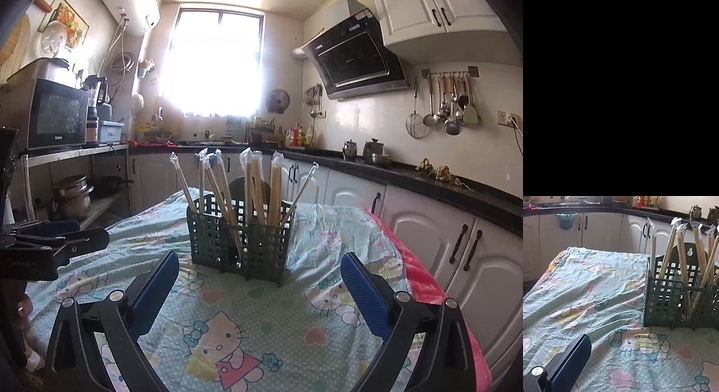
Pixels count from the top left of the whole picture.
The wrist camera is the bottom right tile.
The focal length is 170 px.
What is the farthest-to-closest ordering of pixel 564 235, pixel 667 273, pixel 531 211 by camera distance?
pixel 564 235, pixel 531 211, pixel 667 273

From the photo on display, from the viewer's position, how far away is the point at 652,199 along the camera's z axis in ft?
5.836

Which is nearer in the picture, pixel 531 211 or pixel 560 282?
pixel 560 282

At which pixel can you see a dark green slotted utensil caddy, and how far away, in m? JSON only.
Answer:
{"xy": [687, 298], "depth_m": 0.300}

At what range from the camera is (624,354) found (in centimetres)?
26.6

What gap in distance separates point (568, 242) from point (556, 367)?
153.8 centimetres

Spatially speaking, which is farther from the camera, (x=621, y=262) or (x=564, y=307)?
(x=621, y=262)

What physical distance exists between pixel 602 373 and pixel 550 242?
4.640 feet

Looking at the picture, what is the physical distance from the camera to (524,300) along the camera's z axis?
37.5 cm

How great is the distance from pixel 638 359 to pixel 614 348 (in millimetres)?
44

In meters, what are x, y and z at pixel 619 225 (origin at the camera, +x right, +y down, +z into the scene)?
(-0.037, -0.685, 1.619)

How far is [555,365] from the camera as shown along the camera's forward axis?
8.0cm

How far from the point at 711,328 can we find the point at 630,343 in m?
0.185

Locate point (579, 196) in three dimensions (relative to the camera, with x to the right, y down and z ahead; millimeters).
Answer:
(-548, -1126, 1740)

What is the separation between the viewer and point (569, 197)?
160.4 centimetres

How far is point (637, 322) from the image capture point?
1.112ft

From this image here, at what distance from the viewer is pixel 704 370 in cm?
23.2

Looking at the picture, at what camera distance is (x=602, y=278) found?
50.2 centimetres
